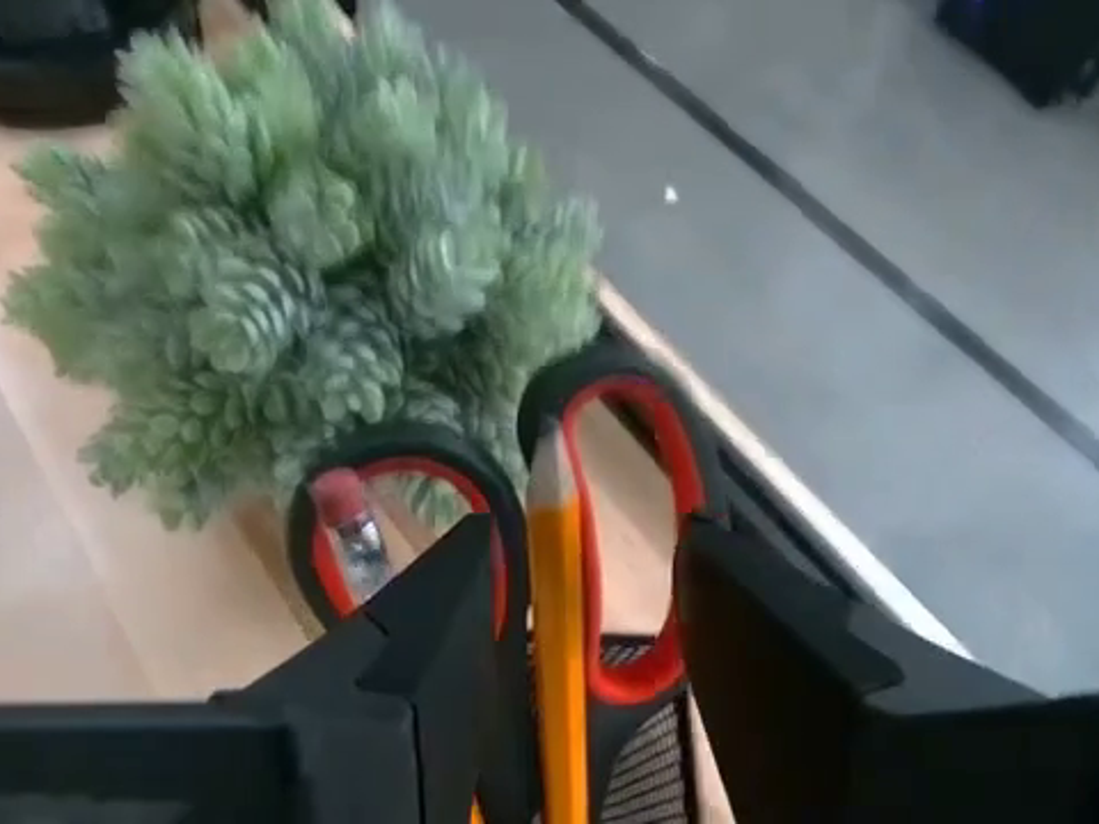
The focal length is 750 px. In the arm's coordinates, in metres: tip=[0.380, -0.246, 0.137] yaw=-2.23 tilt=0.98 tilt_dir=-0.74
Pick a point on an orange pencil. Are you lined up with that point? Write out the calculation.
Orange pencil: pixel (555, 619)
Spot straight below the gripper: (587, 561)
Error right in the image ≈ -0.005 m
Error up in the image ≈ -0.006 m
Image right, in the arm's axes = (cos(yaw), sin(yaw)) = (cos(-2.23), sin(-2.23)) = (-0.612, -0.790)
Image up, in the arm's axes = (-sin(yaw), cos(yaw)) = (0.790, -0.612)
Move = error right * image right + error up * image up = -0.005 * (-0.612, -0.790) + (-0.006) * (0.790, -0.612) = (-0.002, 0.008) m
Target = tip + move = (0.380, -0.246) + (-0.002, 0.008) = (0.378, -0.238) m
Length of the move = sqrt((-0.002)^2 + 0.008^2) = 0.008 m
Lined up (within 0.02 m)? 0.008 < 0.02, so yes
